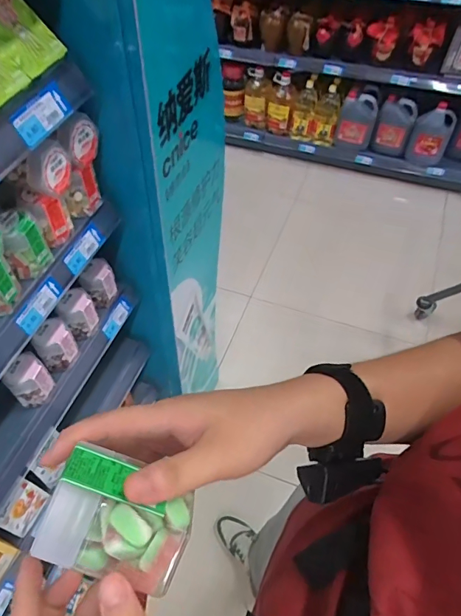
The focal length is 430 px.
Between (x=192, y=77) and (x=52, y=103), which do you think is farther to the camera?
(x=192, y=77)

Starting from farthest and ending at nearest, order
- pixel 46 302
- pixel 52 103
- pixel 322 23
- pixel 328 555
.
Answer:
1. pixel 322 23
2. pixel 46 302
3. pixel 52 103
4. pixel 328 555

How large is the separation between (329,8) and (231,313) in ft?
5.53

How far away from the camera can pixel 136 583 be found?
0.24 meters

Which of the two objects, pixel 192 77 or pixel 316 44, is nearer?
pixel 192 77

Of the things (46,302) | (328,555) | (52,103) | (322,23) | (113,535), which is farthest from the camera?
(322,23)

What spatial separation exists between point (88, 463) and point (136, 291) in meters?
0.81

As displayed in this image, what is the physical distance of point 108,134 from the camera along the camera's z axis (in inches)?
29.43

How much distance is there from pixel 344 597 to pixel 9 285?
0.57 meters

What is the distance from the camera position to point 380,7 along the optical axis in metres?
2.32

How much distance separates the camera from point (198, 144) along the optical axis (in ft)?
2.93

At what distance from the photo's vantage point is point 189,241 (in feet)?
3.30

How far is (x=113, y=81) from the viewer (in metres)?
0.66

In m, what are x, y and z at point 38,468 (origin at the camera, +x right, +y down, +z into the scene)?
(-0.392, 0.329, 0.824)

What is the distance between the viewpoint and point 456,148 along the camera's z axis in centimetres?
253.5

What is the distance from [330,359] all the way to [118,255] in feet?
4.43

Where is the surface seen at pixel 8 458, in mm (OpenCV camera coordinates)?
(-438, 298, 795)

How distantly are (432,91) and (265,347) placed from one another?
4.908 ft

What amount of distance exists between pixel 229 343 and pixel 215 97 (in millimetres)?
1317

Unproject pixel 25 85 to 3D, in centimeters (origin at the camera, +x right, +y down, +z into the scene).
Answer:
(-25.9, -27.3, 56.1)

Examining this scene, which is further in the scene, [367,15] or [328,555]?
[367,15]

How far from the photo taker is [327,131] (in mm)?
2641

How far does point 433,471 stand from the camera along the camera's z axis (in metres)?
0.30
